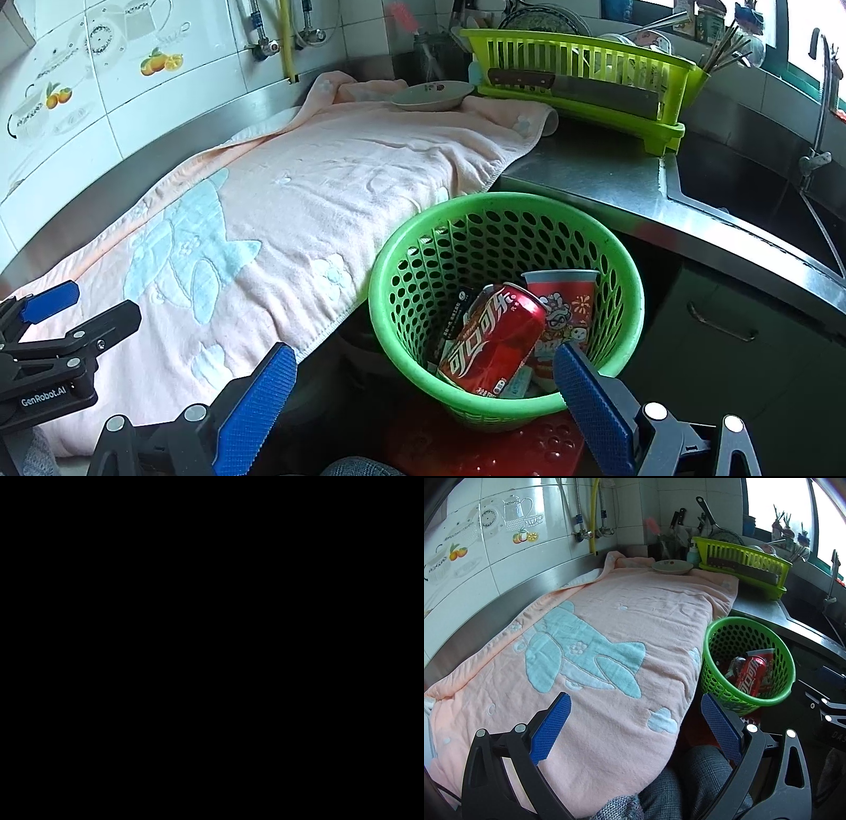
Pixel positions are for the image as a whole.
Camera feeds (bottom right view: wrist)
I need to know: is the surface at (x=610, y=657) nearer the camera than the surface at (x=545, y=530) is?
A) Yes
B) No
-> A
At what distance from the camera does the basket at (x=714, y=641) appear?
A) 853 mm
B) 1764 mm
C) 200 mm
D) 413 mm
-> D
Please tell me the depth of the can at (x=749, y=672) as seen from the camera.
A) 2871 mm
B) 293 mm
C) 626 mm
D) 1341 mm
-> B
How long would a straight line from the plate at (x=672, y=566) to the pink towel at (x=595, y=641) be?
A) 1361 mm
B) 865 mm
C) 550 mm
-> C
